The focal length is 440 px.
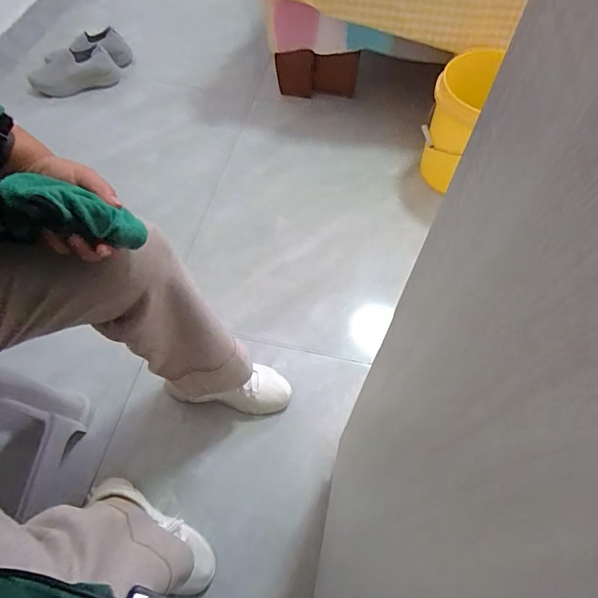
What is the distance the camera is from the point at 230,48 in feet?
4.635

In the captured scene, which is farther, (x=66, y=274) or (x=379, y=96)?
(x=379, y=96)

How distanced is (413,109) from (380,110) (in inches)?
3.46

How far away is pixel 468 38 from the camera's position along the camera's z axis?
103.0cm

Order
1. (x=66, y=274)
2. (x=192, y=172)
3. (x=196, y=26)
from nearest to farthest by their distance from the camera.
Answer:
(x=66, y=274) < (x=192, y=172) < (x=196, y=26)

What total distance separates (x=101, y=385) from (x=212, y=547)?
0.377m

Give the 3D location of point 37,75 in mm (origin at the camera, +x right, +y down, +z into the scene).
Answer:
(-735, -628, 1237)

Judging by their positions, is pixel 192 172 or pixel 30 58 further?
pixel 30 58

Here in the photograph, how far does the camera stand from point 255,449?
808 mm

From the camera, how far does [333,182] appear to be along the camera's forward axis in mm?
1128

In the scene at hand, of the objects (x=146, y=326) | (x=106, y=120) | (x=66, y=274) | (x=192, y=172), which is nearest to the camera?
(x=66, y=274)

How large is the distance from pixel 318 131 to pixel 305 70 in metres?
0.161

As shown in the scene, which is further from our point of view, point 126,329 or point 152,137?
point 152,137

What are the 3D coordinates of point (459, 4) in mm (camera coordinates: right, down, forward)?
(355, -649, 971)

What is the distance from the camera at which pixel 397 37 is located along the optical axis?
3.385 feet

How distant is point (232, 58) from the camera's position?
139.0cm

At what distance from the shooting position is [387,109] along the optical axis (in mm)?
1189

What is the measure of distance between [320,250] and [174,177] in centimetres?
41.7

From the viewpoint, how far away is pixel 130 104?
4.247 ft

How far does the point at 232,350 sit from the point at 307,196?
1.838 feet

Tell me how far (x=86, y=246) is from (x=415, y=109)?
100.3 centimetres

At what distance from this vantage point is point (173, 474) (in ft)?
2.558

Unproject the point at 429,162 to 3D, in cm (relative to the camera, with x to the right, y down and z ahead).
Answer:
(32.1, -33.6, 108.6)
